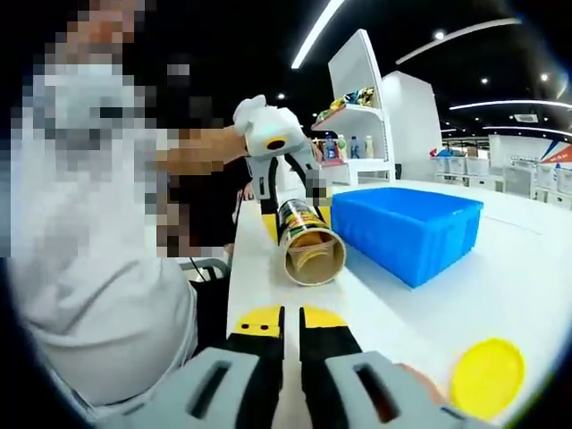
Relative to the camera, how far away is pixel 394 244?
7.31 inches

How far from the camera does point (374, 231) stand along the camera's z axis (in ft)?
0.720

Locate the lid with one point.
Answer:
[488,378]

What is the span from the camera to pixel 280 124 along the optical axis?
207mm

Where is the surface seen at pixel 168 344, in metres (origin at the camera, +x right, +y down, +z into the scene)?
(-0.143, 0.144, 0.136)

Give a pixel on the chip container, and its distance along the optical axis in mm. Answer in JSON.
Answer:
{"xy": [308, 241], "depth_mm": 211}

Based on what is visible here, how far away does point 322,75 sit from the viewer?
2.946 m

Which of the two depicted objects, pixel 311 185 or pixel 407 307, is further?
pixel 311 185

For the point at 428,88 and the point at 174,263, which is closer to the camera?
the point at 174,263

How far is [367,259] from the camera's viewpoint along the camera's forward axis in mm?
245

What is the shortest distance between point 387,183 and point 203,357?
1261 mm

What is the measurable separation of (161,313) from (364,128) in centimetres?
154.8

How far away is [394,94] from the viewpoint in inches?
89.40

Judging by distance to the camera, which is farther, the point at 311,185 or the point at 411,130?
the point at 411,130

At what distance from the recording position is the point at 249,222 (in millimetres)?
540

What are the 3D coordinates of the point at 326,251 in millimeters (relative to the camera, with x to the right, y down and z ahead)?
(33, 41, 208)

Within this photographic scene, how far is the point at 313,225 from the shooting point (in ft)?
0.662

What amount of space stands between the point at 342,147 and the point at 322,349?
4.180 ft

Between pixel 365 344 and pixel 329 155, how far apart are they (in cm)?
138.8
